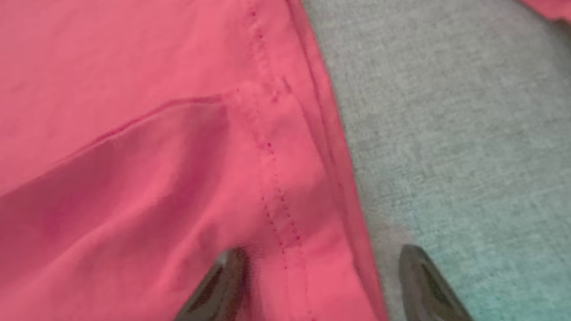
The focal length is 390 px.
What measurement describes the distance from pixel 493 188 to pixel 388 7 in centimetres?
8.0

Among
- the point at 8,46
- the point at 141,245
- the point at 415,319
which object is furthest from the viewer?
the point at 8,46

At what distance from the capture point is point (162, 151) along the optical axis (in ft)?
0.37

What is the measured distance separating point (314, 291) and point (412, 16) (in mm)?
104

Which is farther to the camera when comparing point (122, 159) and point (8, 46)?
point (8, 46)

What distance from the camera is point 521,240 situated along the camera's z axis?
0.09 metres

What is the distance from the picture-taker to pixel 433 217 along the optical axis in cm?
9.7

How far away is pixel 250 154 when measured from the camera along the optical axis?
4.32 inches

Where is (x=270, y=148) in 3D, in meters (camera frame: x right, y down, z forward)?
(-0.004, -0.003, 0.108)

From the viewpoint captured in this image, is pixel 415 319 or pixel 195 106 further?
pixel 195 106

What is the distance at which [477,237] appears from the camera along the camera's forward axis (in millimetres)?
91

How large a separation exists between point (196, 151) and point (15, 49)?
0.14 meters

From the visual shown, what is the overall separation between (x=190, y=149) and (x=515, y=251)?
3.50 inches

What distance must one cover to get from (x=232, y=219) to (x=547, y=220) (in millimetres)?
80

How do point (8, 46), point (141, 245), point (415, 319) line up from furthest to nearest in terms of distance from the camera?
point (8, 46) → point (141, 245) → point (415, 319)

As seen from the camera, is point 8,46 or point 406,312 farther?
point 8,46

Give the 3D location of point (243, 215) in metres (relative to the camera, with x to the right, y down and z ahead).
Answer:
(-0.011, 0.015, 0.102)

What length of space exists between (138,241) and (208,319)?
3.5 cm

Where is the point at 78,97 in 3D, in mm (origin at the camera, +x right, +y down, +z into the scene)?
(-78, -23, 157)

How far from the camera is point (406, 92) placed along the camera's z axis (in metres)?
0.12

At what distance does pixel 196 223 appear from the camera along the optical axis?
106 millimetres

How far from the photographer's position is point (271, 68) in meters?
0.14

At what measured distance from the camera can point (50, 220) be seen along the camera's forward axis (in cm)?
11.6
